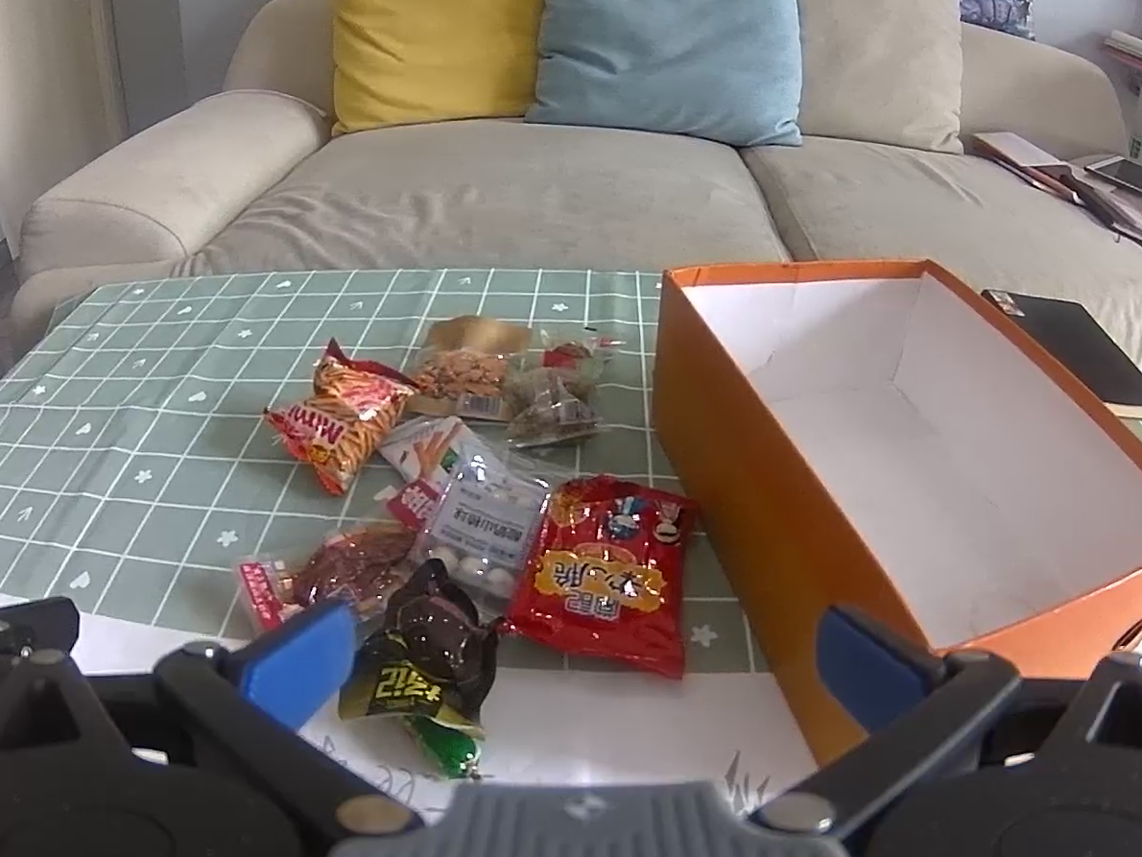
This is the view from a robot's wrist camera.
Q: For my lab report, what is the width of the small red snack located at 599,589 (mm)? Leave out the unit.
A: 79
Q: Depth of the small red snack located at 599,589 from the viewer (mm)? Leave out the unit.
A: 356
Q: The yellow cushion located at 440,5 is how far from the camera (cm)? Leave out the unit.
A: 105.9
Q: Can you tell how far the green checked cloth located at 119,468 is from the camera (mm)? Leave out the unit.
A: 449
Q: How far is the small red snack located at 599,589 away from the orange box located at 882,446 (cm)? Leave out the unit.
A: 25.1
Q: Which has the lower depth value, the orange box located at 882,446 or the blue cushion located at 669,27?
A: orange box
